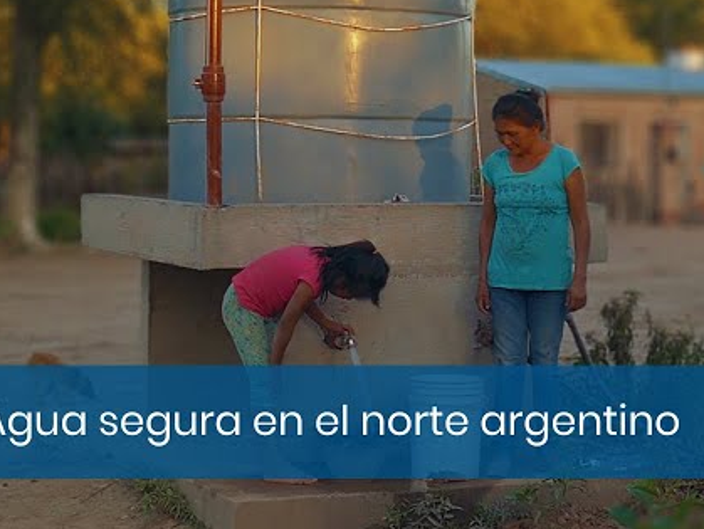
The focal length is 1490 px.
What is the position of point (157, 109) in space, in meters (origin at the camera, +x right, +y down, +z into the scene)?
(-4.36, -3.46, 33.24)

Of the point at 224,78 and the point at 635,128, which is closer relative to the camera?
the point at 224,78

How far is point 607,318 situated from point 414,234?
170 cm

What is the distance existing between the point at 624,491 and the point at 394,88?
7.26ft

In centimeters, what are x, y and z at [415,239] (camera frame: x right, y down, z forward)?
(29, -11, 670)

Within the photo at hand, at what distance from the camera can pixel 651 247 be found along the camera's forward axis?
2189 cm

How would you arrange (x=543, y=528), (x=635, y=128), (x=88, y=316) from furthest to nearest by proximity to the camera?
(x=635, y=128) > (x=88, y=316) > (x=543, y=528)

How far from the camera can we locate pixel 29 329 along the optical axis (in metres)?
13.1

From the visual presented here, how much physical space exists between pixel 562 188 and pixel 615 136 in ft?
78.2

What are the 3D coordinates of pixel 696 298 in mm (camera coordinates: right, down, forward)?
(3449, 337, 15031)

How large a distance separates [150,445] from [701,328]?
6.54 metres

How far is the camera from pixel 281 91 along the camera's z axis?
713 centimetres

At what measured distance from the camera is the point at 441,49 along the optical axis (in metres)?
7.39

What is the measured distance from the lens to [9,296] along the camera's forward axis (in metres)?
16.0

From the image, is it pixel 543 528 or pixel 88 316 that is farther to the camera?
pixel 88 316

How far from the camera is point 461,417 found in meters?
6.21

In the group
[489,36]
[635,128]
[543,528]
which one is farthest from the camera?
[489,36]

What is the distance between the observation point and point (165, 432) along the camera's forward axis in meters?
7.48

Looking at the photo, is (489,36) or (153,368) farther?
(489,36)

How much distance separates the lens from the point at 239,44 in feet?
23.5

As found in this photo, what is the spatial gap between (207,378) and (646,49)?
149ft

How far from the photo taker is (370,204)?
22.5 ft

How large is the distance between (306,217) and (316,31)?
1.09 metres
